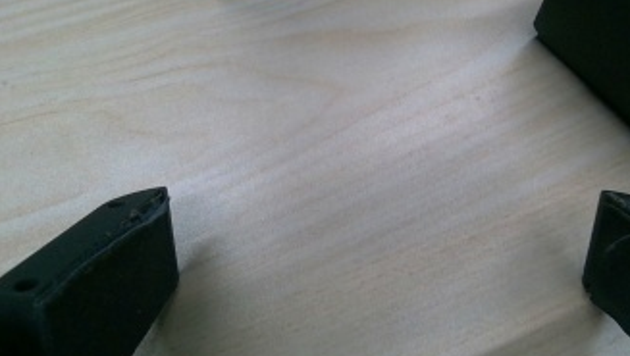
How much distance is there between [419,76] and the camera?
117mm

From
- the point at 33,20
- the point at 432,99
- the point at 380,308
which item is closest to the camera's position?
the point at 380,308

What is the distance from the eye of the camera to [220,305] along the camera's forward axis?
94 millimetres

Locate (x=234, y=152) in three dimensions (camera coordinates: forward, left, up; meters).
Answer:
(0.110, 0.021, 0.006)

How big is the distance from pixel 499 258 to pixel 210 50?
98 mm

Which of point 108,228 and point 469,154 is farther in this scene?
point 469,154

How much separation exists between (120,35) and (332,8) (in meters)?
0.065

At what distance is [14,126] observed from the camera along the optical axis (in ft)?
0.387

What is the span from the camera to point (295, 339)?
89 mm

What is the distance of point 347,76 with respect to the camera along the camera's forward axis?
0.118 m

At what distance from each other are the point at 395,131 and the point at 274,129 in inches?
1.27

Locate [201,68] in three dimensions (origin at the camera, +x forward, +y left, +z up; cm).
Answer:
(12.3, 3.3, 3.2)

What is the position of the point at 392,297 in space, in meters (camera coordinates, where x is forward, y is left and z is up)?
(0.091, -0.017, -0.026)

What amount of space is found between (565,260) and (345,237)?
0.051 m

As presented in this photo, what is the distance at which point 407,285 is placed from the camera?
92 millimetres

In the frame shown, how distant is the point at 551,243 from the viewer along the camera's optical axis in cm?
9.4

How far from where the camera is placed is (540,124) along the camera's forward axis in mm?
108

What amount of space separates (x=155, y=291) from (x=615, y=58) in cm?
11.8

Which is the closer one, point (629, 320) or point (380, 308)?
point (629, 320)

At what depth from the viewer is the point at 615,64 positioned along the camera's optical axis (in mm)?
100

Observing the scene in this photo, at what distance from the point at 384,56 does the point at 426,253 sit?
0.059 meters

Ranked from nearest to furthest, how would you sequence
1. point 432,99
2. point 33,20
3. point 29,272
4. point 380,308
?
point 29,272, point 380,308, point 432,99, point 33,20

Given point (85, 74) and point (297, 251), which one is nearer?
point (297, 251)
